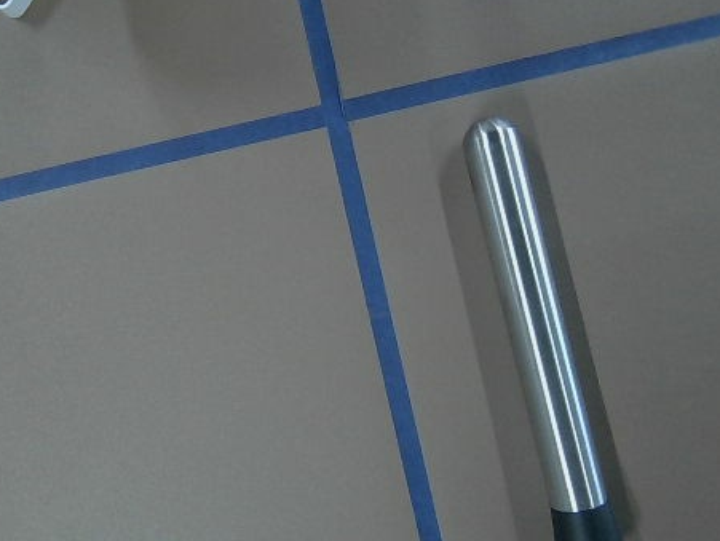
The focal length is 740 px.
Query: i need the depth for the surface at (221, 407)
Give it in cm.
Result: It's about 33.7 cm away.
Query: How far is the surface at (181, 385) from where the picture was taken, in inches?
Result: Roughly 13.2 in from the viewpoint.
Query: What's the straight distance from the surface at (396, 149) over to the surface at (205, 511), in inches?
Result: I'd say 7.4 in.
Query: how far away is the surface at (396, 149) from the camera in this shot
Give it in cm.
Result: About 33.6 cm.
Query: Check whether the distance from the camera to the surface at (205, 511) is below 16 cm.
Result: Nope.
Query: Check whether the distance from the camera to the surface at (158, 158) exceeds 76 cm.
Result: Nope.
